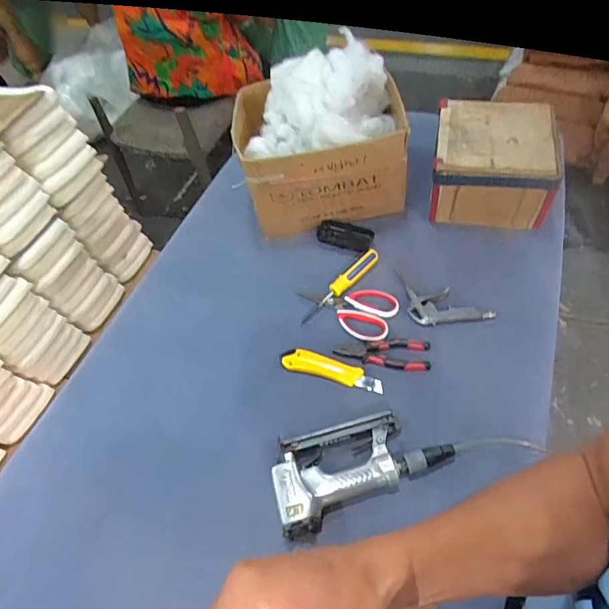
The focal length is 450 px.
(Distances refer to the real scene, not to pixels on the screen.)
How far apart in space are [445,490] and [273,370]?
31.8 centimetres

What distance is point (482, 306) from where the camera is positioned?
0.77m

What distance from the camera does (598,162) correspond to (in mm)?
1726

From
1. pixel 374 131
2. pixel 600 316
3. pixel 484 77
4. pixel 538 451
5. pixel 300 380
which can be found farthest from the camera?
pixel 484 77

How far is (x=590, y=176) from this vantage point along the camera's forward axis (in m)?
1.74

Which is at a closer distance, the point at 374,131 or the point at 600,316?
the point at 374,131

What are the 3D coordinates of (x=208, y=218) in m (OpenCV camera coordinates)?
(-0.209, -0.186, 0.978)

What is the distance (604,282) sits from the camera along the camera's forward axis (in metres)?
1.55

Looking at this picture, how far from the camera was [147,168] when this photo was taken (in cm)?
247.0

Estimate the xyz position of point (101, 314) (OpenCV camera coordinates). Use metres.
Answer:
(-0.755, 0.038, 1.678)

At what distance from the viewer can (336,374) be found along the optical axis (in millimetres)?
742

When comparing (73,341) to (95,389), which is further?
(73,341)

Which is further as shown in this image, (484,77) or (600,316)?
(484,77)

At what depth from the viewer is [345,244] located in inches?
34.94

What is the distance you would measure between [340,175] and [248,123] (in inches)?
10.75

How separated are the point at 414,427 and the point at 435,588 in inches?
15.72

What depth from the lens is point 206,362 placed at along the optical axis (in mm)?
761

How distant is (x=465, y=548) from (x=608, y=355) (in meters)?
1.43

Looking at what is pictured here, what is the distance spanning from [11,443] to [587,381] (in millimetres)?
1827

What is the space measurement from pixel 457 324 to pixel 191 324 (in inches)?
18.11

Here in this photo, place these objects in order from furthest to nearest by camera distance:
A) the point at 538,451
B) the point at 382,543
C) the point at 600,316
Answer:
the point at 600,316 > the point at 538,451 > the point at 382,543

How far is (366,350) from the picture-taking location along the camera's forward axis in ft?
2.46

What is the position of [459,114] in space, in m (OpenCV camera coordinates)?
(0.275, -0.338, 0.805)
